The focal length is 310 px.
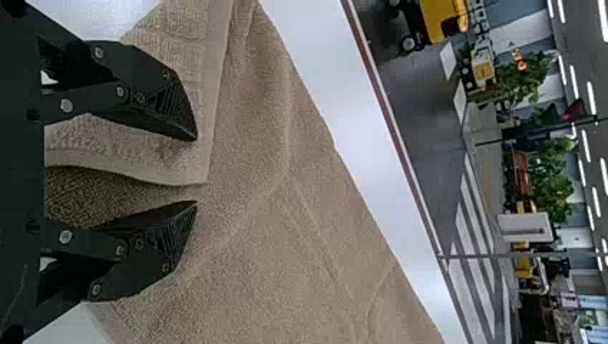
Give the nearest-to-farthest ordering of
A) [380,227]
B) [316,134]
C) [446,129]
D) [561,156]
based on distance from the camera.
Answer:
[316,134], [380,227], [446,129], [561,156]

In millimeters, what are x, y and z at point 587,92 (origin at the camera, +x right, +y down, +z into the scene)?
(8134, -2253, 8842)

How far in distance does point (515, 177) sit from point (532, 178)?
1.851 feet

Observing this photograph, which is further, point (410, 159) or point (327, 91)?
point (410, 159)

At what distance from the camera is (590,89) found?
8541 millimetres

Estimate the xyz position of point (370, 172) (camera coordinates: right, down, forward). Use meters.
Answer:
(0.099, 0.003, 0.464)

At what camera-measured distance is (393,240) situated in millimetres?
484

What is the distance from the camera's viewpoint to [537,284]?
7617mm

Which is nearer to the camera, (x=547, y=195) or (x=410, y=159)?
(x=410, y=159)

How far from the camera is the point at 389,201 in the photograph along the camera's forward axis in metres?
0.495

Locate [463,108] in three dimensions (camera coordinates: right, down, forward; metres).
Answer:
(3.602, -1.412, 6.968)

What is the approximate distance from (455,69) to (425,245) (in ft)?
25.390

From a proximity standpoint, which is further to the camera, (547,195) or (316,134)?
(547,195)

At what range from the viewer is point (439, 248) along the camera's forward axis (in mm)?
3473

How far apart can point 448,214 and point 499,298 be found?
132.35 inches

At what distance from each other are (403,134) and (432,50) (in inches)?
118.32

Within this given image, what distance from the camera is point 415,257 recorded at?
53.9cm

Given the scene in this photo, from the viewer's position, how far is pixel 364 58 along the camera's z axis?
109.68 inches

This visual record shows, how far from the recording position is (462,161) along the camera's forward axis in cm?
564.8

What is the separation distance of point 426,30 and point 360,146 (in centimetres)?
377.8

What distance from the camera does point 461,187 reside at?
5107 millimetres

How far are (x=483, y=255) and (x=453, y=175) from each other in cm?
203.0

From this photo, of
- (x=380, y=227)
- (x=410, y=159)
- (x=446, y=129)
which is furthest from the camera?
(x=446, y=129)
